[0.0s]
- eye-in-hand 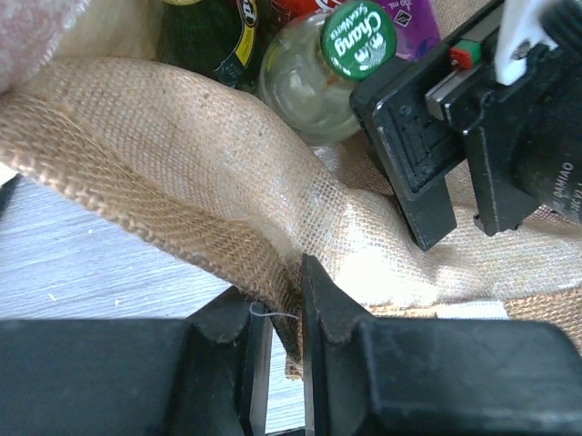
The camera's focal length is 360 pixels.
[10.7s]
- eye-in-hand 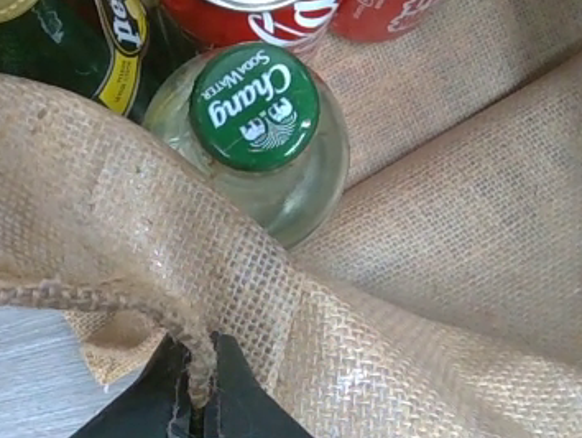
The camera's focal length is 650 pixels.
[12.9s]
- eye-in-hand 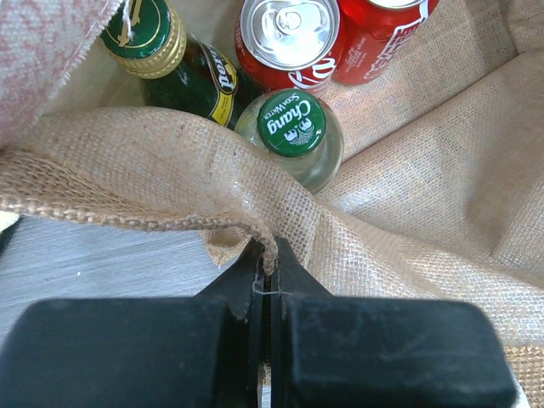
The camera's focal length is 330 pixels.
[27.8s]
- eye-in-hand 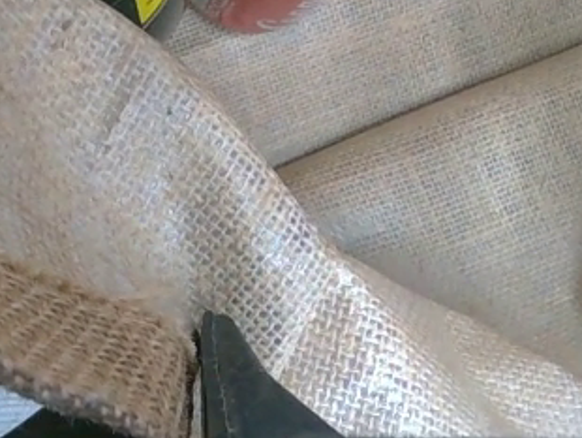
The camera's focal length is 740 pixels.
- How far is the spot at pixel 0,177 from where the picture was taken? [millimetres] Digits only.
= 120
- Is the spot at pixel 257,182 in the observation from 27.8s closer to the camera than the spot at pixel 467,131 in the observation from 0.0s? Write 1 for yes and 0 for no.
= 0
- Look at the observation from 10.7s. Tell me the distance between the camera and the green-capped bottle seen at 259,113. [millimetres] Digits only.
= 130
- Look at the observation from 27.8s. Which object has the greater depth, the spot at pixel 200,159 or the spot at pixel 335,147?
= spot at pixel 335,147
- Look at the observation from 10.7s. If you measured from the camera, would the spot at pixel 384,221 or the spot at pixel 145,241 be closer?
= spot at pixel 145,241
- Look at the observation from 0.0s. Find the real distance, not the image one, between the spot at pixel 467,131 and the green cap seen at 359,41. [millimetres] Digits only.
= 59
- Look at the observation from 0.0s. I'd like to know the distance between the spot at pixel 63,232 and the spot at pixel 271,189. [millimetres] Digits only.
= 243
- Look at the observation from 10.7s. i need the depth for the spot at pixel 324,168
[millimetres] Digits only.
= 176
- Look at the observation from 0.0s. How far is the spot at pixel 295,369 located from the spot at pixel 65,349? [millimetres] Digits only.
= 106
